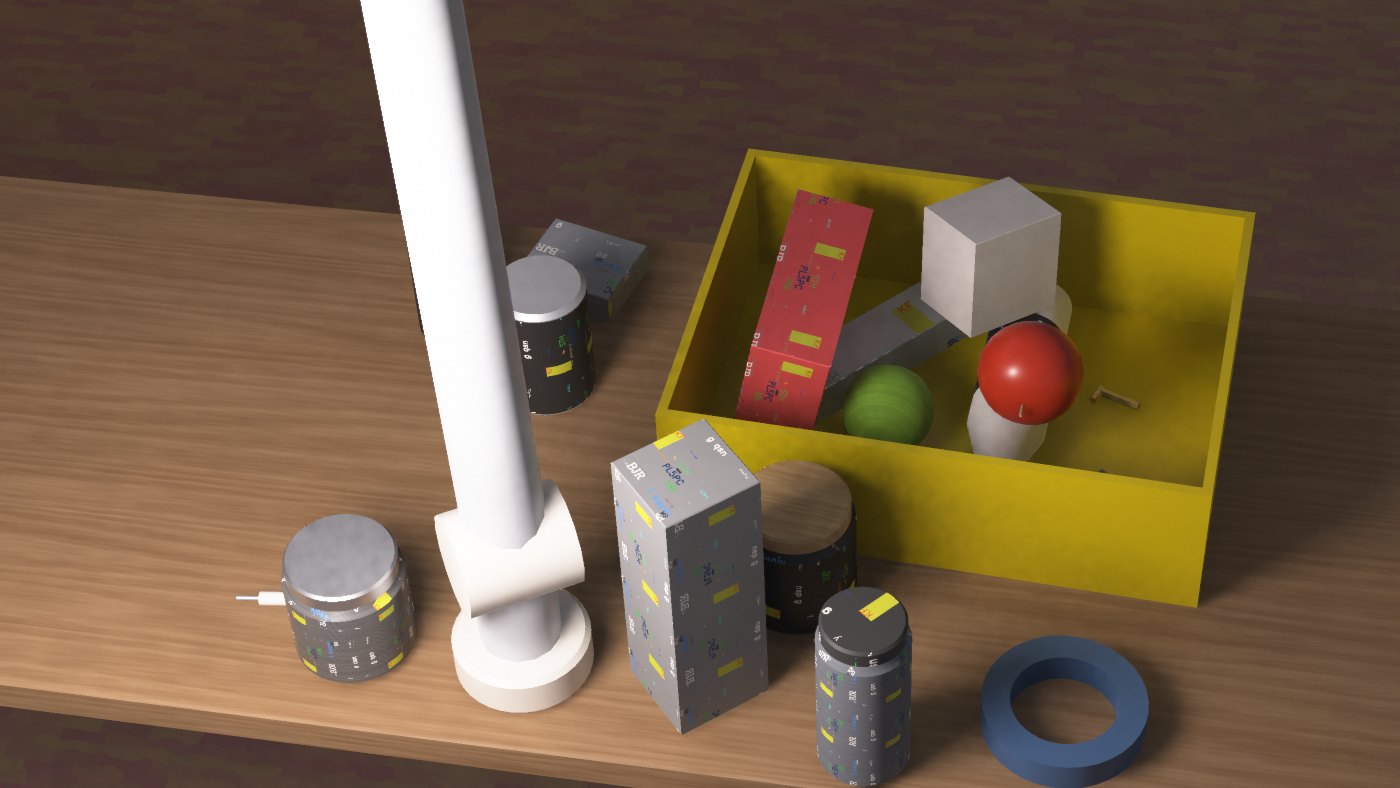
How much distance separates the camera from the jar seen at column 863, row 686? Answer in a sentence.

The camera is 6 feet from the jar seen at column 863, row 686.

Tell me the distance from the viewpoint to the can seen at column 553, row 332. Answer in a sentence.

I'd say 7 feet.

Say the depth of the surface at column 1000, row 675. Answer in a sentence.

The camera is 6 feet from the surface at column 1000, row 675.

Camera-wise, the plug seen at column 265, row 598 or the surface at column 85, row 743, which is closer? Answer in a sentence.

Pretty sure it's the plug seen at column 265, row 598.

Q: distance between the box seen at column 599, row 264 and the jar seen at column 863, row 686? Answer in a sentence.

I get 2 feet.

